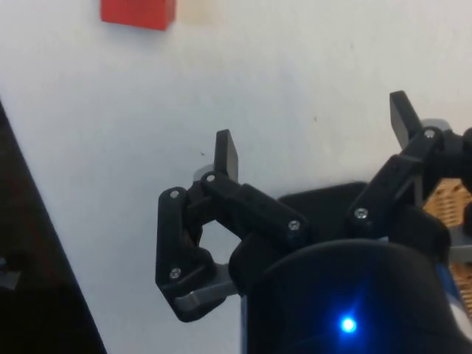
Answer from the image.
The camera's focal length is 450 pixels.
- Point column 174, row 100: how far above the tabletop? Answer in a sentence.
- Measured up from the tabletop, point column 174, row 100 is at 0.0 centimetres.
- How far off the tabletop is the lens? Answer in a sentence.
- The camera is 40.0 centimetres above the tabletop.
